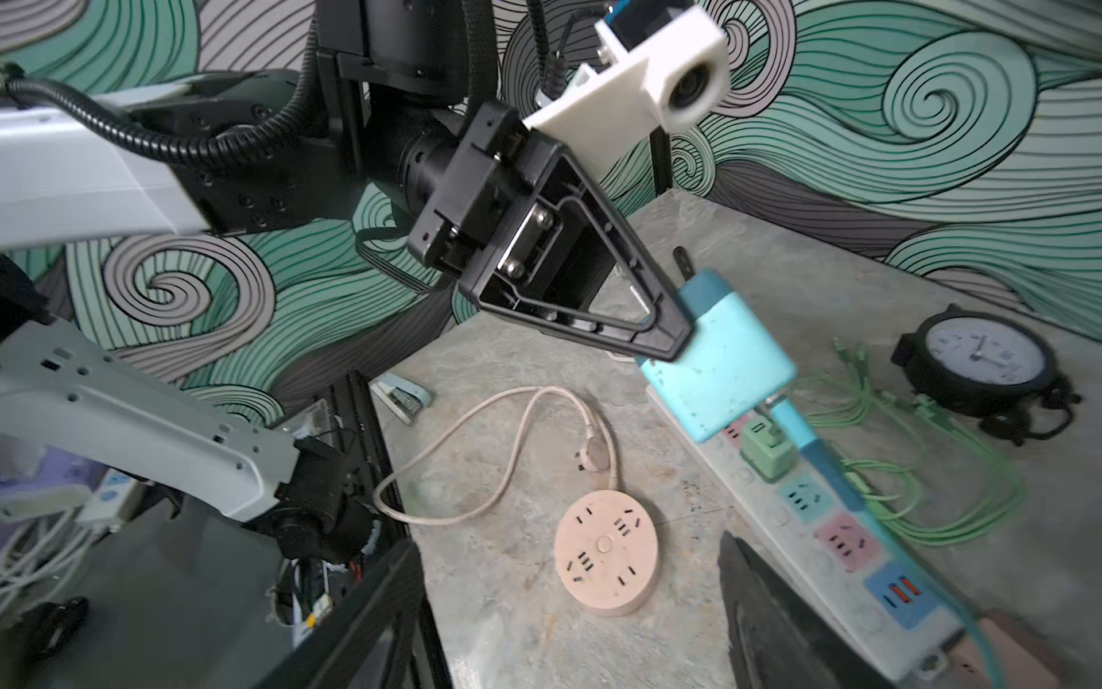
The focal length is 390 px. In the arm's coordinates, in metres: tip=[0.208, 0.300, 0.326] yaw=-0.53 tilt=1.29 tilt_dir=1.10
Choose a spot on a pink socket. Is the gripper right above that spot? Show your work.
Pink socket: at (843, 537)
Going straight down, the gripper lands: below the image
Offset right in the image: about 0.178 m
Offset up in the image: about 0.093 m
Image right, in the arm's axes = (cos(yaw), sin(yaw)) = (cos(-0.53), sin(-0.53)) = (0.863, -0.506)
Image up, in the arm's axes = (-sin(yaw), cos(yaw)) = (0.506, 0.863)
Move = offset right * image right + offset up * image up = 0.178 * (0.863, -0.506) + 0.093 * (0.506, 0.863) = (0.201, -0.010) m
Target = tip + move = (0.208, 0.300) + (0.201, -0.010) = (0.409, 0.290) m
Distance to move = sqrt(0.201^2 + (-0.010)^2) = 0.201 m
Lined up (within 0.02 m)? 0.201 >= 0.02, so no
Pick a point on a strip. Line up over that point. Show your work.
Strip: at (848, 597)
Going straight down, the gripper lands: below the image
Offset right in the image: about 0.162 m
Offset up in the image: about 0.052 m
Image right, in the arm's axes = (cos(yaw), sin(yaw)) = (cos(-0.53), sin(-0.53)) = (0.863, -0.506)
Image up, in the arm's axes = (-sin(yaw), cos(yaw)) = (0.506, 0.863)
Move = offset right * image right + offset up * image up = 0.162 * (0.863, -0.506) + 0.052 * (0.506, 0.863) = (0.166, -0.037) m
Target = tip + move = (0.208, 0.300) + (0.166, -0.037) = (0.374, 0.263) m
Distance to move = sqrt(0.166^2 + (-0.037)^2) = 0.170 m
Already lined up (within 0.02 m)? 0.170 >= 0.02, so no
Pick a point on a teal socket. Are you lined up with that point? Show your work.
Teal socket: at (802, 494)
Going straight down, the gripper lands: below the image
Offset right in the image: about 0.162 m
Offset up in the image: about 0.130 m
Image right, in the arm's axes = (cos(yaw), sin(yaw)) = (cos(-0.53), sin(-0.53)) = (0.863, -0.506)
Image up, in the arm's axes = (-sin(yaw), cos(yaw)) = (0.506, 0.863)
Move = offset right * image right + offset up * image up = 0.162 * (0.863, -0.506) + 0.130 * (0.506, 0.863) = (0.206, 0.030) m
Target = tip + move = (0.208, 0.300) + (0.206, 0.030) = (0.414, 0.330) m
Distance to move = sqrt(0.206^2 + 0.030^2) = 0.208 m
Lined up (within 0.02 m)? 0.208 >= 0.02, so no
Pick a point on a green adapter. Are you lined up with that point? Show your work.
Green adapter: at (766, 453)
Going straight down, the gripper lands: below the image
Offset right in the image: about 0.132 m
Offset up in the image: about 0.149 m
Image right, in the arm's axes = (cos(yaw), sin(yaw)) = (cos(-0.53), sin(-0.53)) = (0.863, -0.506)
Image up, in the arm's axes = (-sin(yaw), cos(yaw)) = (0.506, 0.863)
Move = offset right * image right + offset up * image up = 0.132 * (0.863, -0.506) + 0.149 * (0.506, 0.863) = (0.189, 0.062) m
Target = tip + move = (0.208, 0.300) + (0.189, 0.062) = (0.397, 0.362) m
Distance to move = sqrt(0.189^2 + 0.062^2) = 0.199 m
Lined up (within 0.02 m)? 0.199 >= 0.02, so no
